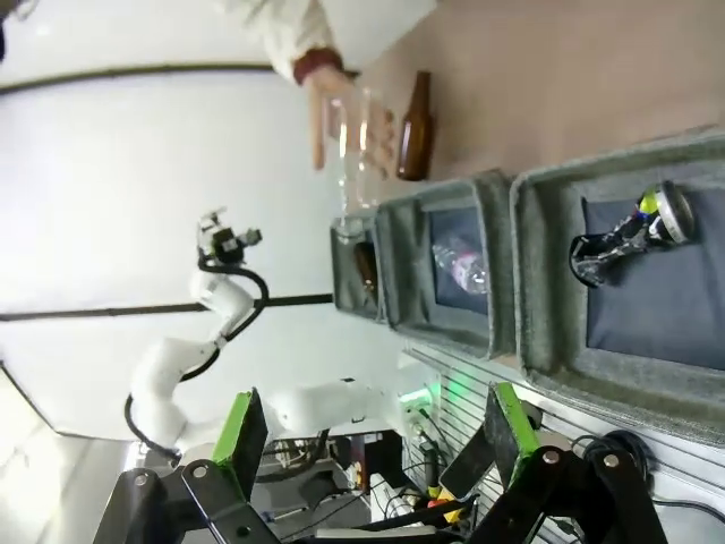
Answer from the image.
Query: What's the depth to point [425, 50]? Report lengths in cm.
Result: 67.3
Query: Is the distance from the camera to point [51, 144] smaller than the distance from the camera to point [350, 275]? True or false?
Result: False
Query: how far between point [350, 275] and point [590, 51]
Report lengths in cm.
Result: 73.6
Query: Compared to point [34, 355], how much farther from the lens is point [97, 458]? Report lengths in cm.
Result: 75.7
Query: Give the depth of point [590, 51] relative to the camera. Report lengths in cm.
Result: 35.5
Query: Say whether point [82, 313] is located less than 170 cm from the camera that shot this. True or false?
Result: True
